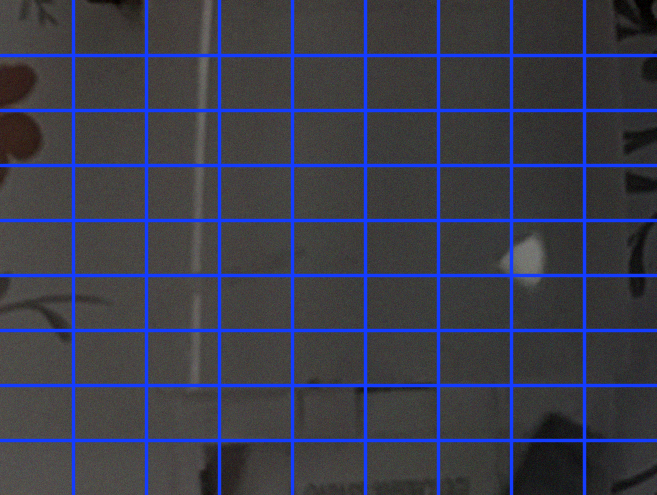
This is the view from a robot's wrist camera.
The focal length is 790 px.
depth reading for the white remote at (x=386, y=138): 85 mm
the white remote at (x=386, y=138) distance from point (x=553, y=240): 21 mm
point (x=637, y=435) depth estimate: 101 mm
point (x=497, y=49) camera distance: 85 mm
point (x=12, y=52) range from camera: 102 mm
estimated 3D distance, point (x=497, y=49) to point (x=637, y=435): 56 mm
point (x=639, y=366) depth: 102 mm
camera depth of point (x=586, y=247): 85 mm
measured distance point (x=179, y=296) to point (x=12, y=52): 46 mm
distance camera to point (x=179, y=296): 85 mm
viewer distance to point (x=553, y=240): 84 mm
